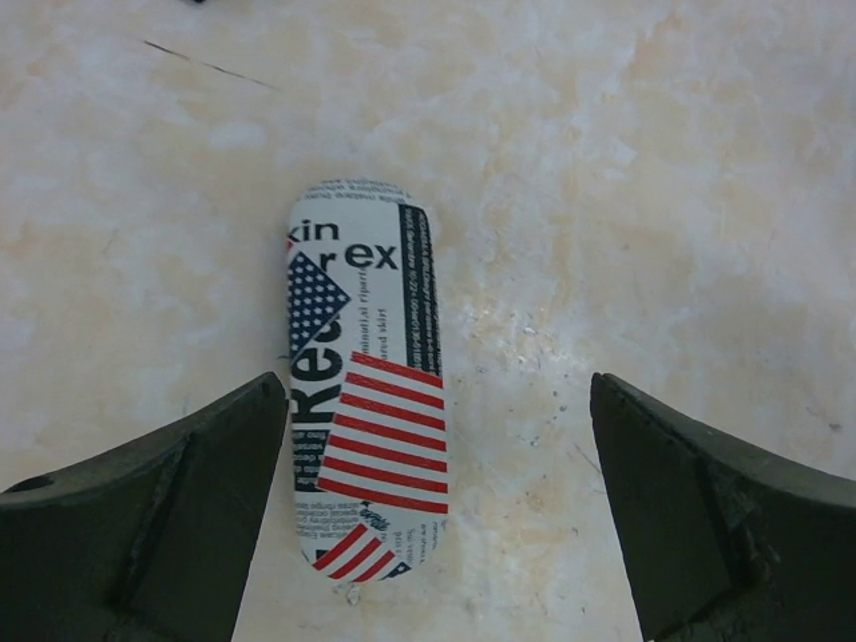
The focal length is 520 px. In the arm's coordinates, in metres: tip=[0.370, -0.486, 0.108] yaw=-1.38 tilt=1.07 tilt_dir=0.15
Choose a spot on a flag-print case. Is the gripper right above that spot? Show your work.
Flag-print case: at (364, 448)
Spot straight below the gripper: (429, 399)
Offset right in the picture ≈ -0.024 m
Offset up in the picture ≈ -0.018 m
Picture right, in the arm's axes = (cos(yaw), sin(yaw)) = (cos(-1.38), sin(-1.38)) = (0.190, -0.982)
Picture up, in the arm's axes = (-sin(yaw), cos(yaw)) = (0.982, 0.190)
Move = offset right × picture right + offset up × picture up = -0.024 × (0.190, -0.982) + (-0.018) × (0.982, 0.190) = (-0.022, 0.020) m
Goal = tip + move = (0.370, -0.486) + (-0.022, 0.020) = (0.348, -0.466) m
Distance to move = √((-0.022)² + 0.020²) = 0.030 m
Lined up (within 0.02 m)? 0.030 ≥ 0.02, so no
